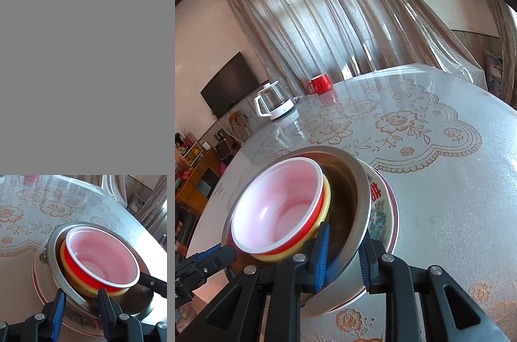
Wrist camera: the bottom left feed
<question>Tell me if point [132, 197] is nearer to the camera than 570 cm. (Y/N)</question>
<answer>Y</answer>
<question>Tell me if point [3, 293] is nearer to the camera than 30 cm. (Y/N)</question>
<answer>Y</answer>
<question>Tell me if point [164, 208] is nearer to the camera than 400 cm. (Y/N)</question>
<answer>Y</answer>
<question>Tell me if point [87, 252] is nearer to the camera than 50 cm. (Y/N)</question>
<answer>Y</answer>
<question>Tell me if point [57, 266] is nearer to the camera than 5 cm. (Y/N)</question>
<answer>N</answer>
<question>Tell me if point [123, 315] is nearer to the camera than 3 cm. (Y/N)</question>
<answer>N</answer>
